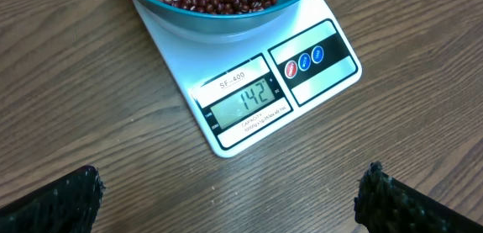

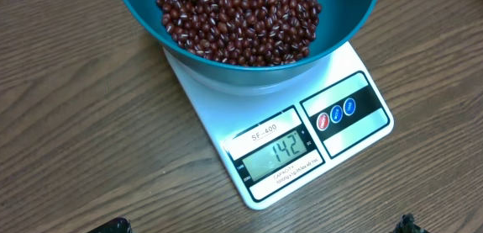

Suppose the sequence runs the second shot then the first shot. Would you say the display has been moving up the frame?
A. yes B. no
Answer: A.
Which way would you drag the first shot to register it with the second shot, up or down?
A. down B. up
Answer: A.
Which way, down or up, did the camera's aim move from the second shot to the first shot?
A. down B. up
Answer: A.
